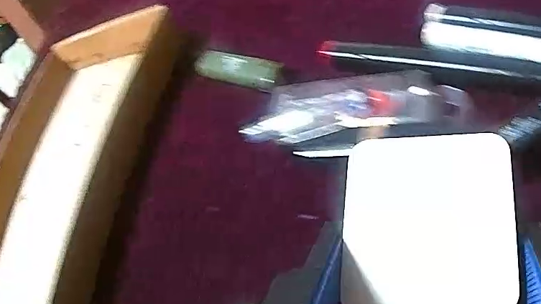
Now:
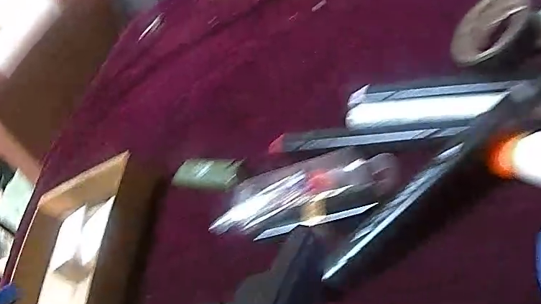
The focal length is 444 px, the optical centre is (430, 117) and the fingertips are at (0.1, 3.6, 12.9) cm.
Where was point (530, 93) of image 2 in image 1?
out of view
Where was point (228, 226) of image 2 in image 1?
[263, 135]
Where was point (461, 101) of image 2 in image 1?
out of view
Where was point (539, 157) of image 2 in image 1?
out of view
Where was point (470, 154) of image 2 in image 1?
out of view
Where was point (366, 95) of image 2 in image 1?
[445, 16]
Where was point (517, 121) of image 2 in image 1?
out of view
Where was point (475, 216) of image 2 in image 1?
out of view
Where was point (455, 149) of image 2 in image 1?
out of view
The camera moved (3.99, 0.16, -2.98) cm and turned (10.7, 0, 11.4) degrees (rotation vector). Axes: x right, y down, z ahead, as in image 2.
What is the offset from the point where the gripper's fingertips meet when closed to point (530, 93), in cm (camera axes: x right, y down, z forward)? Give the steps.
Same point in image 1: out of view, so can't triangulate
Depth ~ 20.1 cm
Right of the camera = (x - centre x) * depth / focal length = (530 - 430) * 20.1 / 444 = 4.5 cm
Down from the camera = (y - centre y) * depth / focal length = (93 - 117) * 20.1 / 444 = -1.1 cm
Offset = (right, down, depth) - fingertips = (4.5, -1.1, 20.1) - (0.1, 3.6, 12.9) = (4.4, -4.7, 7.2) cm
Between the fingers? no
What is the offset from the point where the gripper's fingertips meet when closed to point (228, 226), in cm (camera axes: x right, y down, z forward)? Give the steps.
Same point in image 1: (263, 135)
Lens distortion: too large to triangulate
Depth ~ 23.4 cm
Right of the camera ~ -11.8 cm
Down from the camera ~ 6.3 cm
Offset = (right, down, depth) - fingertips = (-11.8, 6.3, 23.4) - (0.1, 3.6, 12.9) = (-11.9, 2.7, 10.5) cm
Between the fingers? no
